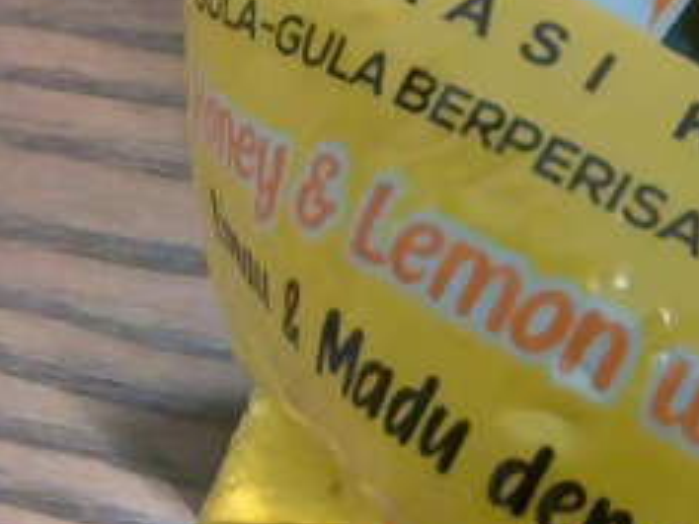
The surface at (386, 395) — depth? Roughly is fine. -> Approximately 6 cm
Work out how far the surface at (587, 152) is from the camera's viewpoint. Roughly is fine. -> Approximately 6 cm
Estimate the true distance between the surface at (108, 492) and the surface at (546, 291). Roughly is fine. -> Approximately 10 cm
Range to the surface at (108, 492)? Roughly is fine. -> Approximately 14 cm
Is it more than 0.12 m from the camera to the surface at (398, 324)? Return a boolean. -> False
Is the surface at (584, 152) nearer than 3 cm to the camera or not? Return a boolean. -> False
